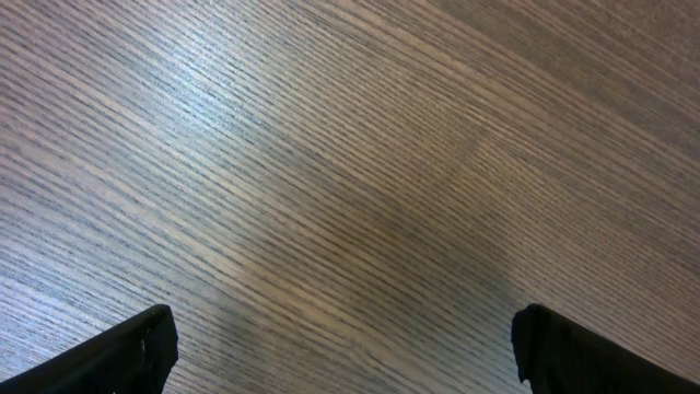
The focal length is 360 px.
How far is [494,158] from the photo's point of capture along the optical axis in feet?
0.458

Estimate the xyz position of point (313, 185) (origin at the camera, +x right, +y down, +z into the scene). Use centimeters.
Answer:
(-1.4, -0.5, 13.3)

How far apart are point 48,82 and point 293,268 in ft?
0.354

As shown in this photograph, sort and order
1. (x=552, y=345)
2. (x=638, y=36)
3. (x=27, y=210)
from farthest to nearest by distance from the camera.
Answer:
(x=638, y=36) → (x=27, y=210) → (x=552, y=345)

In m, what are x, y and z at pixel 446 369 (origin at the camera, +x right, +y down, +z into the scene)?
(0.037, 0.067, 0.139)

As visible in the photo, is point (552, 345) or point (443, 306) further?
point (443, 306)

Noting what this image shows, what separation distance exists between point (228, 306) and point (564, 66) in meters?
0.162

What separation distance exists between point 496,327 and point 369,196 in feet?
0.240

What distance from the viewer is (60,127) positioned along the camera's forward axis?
0.405 feet

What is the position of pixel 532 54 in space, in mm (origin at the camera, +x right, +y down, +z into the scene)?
(72, -57, 141)

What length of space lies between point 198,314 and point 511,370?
124mm

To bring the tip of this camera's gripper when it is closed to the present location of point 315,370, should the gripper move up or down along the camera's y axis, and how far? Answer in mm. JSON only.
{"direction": "down", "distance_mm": 32}

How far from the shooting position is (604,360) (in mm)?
65

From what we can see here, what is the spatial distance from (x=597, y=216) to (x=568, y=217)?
0.013 meters

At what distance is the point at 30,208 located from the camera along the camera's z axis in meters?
0.123

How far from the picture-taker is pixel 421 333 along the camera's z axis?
0.138 m

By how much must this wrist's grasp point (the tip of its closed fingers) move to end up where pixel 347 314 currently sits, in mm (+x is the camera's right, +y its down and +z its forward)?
(-1, 11, 40)

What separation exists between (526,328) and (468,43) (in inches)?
4.13

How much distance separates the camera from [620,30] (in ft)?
0.475

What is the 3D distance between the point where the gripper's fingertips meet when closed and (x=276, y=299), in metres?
0.046

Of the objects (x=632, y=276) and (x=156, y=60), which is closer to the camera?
(x=156, y=60)

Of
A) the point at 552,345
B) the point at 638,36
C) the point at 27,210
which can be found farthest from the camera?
the point at 638,36

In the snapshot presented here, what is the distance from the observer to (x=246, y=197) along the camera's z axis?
130 millimetres

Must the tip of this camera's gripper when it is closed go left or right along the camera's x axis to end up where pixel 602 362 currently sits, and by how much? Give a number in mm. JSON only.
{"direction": "right", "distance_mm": 48}

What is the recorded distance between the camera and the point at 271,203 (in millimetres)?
131

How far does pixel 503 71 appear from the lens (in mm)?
139
